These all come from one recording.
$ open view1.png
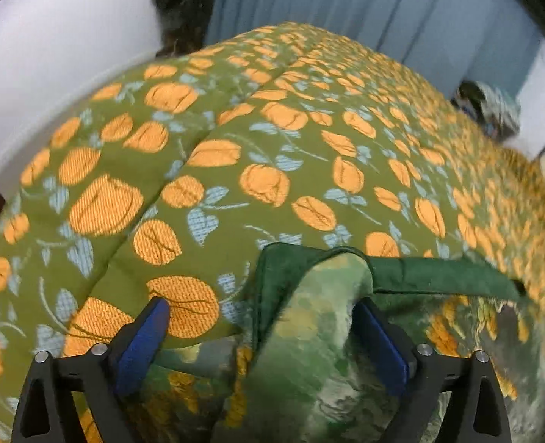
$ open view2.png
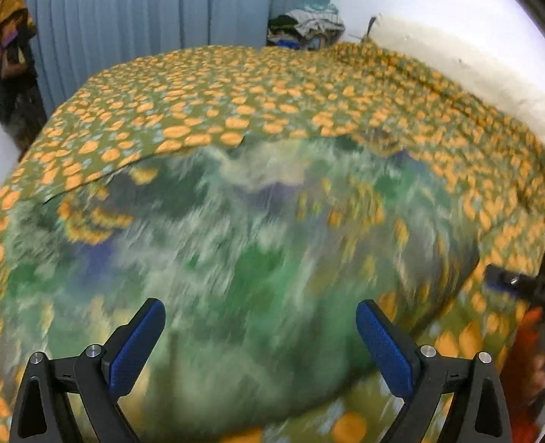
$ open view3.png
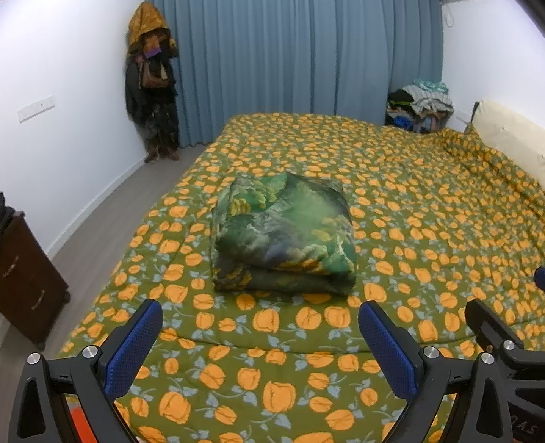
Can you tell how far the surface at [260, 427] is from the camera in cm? 22.2
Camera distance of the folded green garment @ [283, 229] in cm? 39.9
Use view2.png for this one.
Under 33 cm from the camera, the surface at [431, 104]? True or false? False
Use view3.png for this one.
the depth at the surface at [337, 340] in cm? 34.1
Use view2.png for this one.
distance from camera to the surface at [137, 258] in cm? 17.1
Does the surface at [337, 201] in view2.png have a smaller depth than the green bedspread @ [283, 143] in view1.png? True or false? False
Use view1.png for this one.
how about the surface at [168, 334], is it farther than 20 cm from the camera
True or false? False
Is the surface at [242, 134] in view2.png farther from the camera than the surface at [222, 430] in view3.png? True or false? True
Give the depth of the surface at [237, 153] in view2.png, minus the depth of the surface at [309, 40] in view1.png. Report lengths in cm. -31.4
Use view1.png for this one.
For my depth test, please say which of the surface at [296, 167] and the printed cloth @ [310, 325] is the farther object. surface at [296, 167]
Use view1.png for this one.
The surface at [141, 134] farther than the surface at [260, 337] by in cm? 6.8
